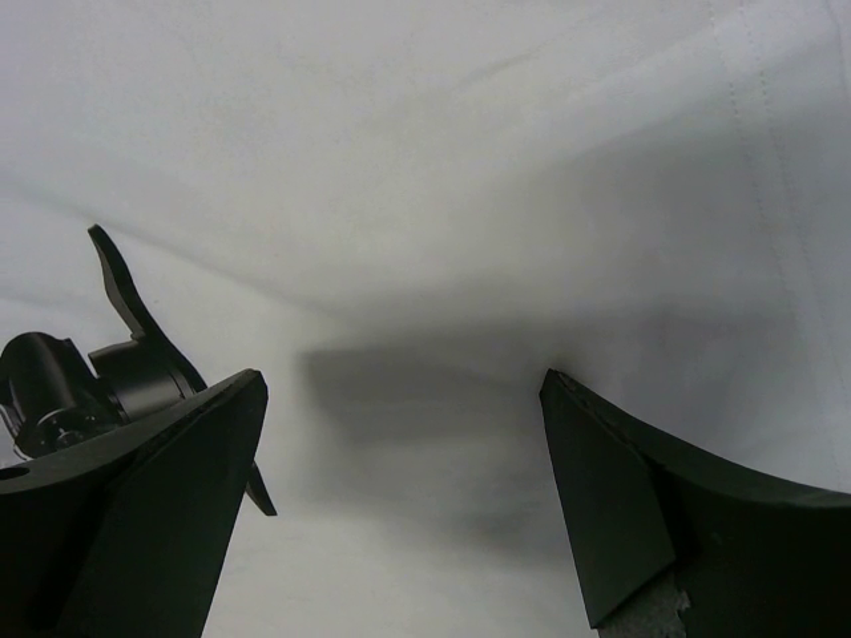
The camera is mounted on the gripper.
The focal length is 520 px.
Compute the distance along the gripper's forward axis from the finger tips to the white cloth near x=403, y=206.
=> approx. 33 mm
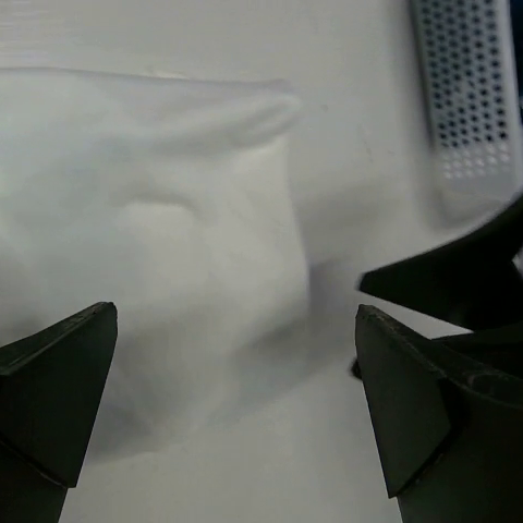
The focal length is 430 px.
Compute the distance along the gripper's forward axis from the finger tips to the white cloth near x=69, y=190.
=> approx. 119 mm
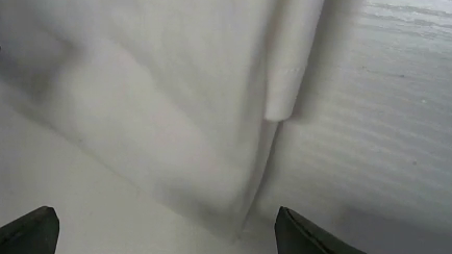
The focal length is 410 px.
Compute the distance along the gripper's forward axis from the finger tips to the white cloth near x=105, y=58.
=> approx. 125 mm
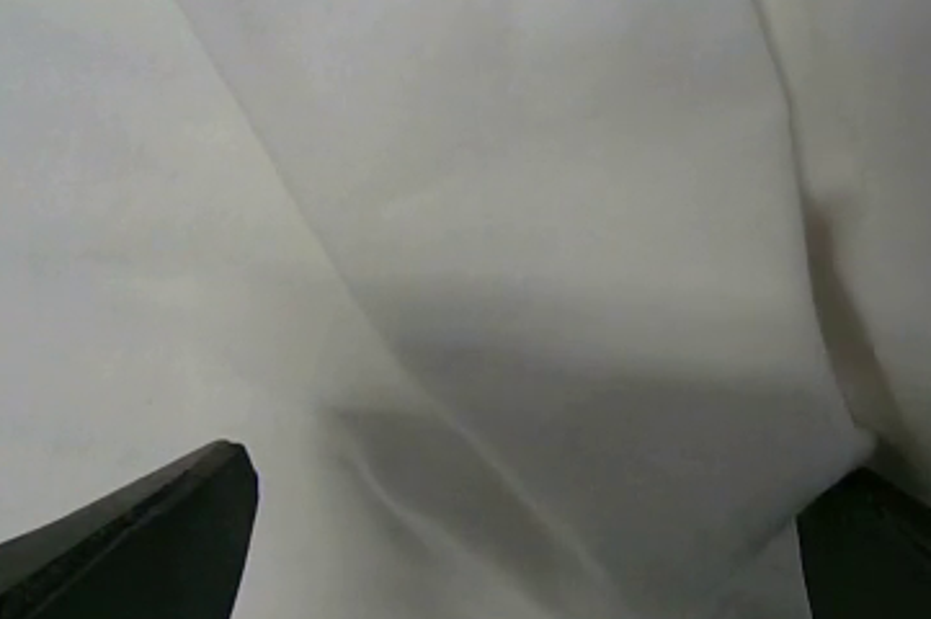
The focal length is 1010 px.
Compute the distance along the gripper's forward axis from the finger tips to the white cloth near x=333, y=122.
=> approx. 35 mm
